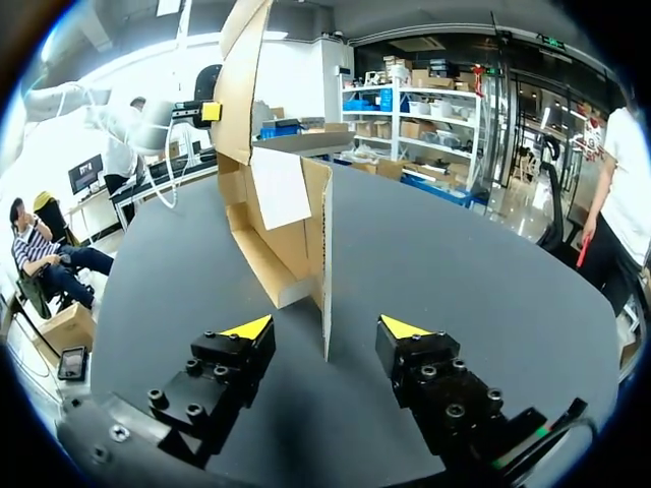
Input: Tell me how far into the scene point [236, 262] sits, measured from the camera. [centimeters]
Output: approximately 26.3 cm
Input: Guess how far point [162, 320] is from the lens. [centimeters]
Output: approximately 17.3 cm
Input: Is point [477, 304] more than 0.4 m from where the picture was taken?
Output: no
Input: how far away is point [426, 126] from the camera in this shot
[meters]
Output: approximately 2.188 m
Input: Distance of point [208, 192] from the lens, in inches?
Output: approximately 21.0 in
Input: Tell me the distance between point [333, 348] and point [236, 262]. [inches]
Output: approximately 6.7 in
